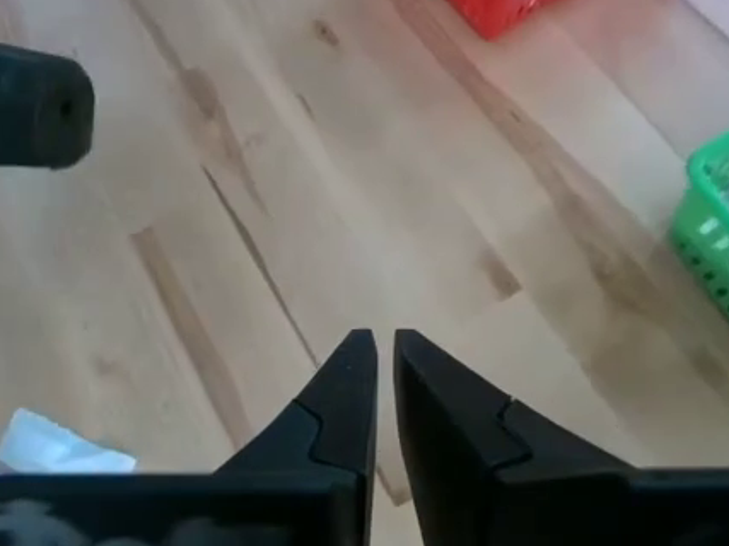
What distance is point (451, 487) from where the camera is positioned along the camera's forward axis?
0.258 feet

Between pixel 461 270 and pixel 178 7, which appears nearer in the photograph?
pixel 461 270

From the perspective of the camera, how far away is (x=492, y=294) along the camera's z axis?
0.23m

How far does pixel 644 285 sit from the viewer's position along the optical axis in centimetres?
22.3

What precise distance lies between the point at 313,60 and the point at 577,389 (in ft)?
0.61

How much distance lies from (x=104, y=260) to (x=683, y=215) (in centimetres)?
23.4

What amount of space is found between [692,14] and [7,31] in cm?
34.1

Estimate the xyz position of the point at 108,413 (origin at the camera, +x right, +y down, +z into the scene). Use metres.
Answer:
(-0.105, 0.058, 0.225)

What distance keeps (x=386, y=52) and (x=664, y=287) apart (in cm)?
15.9

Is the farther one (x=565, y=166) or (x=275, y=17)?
(x=275, y=17)

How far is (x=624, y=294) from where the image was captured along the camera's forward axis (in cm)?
22.2

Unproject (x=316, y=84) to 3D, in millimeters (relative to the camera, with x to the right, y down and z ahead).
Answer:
(-23, -89, 261)

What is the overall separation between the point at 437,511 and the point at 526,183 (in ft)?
0.59

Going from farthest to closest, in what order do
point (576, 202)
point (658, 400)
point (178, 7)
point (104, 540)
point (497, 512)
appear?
point (178, 7)
point (576, 202)
point (658, 400)
point (497, 512)
point (104, 540)

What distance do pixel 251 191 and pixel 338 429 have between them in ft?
0.64

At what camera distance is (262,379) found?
0.22 m

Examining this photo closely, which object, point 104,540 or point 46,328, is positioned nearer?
point 104,540

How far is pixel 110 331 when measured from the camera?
23.4 cm

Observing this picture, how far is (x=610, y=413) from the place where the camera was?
21.0cm

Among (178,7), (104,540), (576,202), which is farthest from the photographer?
(178,7)

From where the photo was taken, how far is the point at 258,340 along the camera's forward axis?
22.8 centimetres

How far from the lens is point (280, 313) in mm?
231

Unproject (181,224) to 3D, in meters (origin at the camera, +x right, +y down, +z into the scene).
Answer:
(-0.082, -0.022, 0.246)
